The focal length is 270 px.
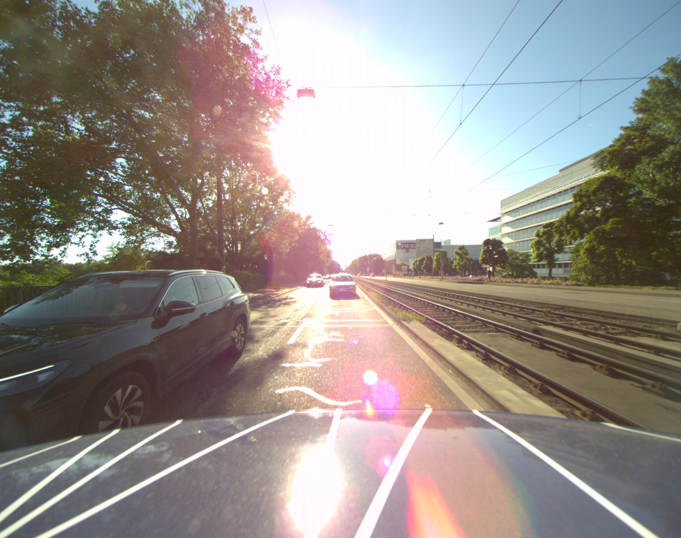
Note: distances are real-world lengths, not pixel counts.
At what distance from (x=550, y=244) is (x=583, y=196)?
957 cm

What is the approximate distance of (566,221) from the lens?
22551 millimetres

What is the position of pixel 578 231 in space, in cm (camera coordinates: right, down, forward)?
(1899, -295, 2147)

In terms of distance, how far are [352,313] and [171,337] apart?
7.86 m

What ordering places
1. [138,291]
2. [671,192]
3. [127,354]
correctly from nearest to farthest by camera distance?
[127,354], [138,291], [671,192]

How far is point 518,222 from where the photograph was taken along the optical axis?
80233mm

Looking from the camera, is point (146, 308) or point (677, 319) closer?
point (146, 308)

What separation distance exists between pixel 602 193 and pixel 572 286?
28.8ft

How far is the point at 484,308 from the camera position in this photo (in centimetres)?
1253

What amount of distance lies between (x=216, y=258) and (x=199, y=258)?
1.11 meters

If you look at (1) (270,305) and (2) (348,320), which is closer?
(2) (348,320)

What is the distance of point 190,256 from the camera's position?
18523 millimetres

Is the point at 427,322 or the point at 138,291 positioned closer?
the point at 138,291

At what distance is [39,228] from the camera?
31.4 ft

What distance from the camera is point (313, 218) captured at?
67.3 metres

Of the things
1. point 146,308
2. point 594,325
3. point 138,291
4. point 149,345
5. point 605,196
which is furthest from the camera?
point 605,196

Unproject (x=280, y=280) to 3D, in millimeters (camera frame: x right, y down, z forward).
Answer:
(-7913, 1582, 35023)

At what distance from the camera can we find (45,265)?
981 centimetres

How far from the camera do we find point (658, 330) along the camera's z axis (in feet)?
22.4

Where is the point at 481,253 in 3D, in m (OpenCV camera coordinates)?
(22.21, -2.30, 42.23)

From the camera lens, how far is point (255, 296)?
61.5ft

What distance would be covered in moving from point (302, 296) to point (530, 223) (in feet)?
263

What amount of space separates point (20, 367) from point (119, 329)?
808 mm
